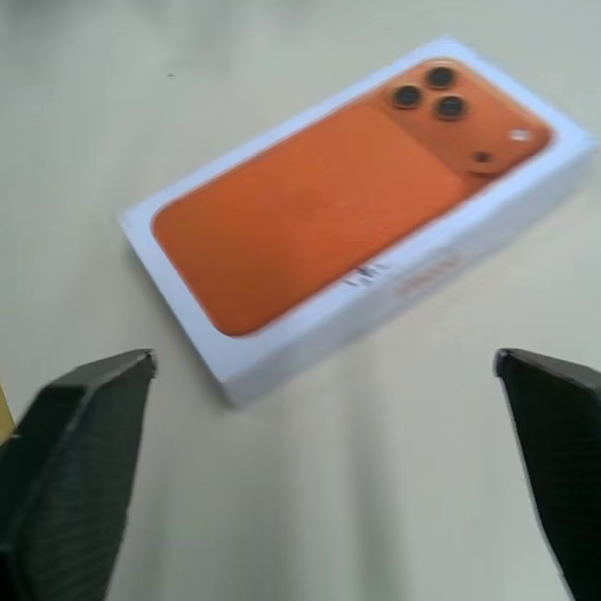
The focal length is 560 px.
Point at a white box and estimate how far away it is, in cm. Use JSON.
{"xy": [253, 363], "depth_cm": 18.0}
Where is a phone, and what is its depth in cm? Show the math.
Pixel: (278, 228)
Edge pixels: (186, 283), (499, 90)
Apparent size = √((499 − 186)² + (283 − 90)²) = 368 px
Physical size ≈ 14.5 cm
Distance from the camera = focal length × physical size / apparent size = 560 × 14.5 / 368 = 22.1 cm
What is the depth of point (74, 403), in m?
0.071
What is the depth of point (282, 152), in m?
0.224
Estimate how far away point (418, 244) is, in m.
0.193
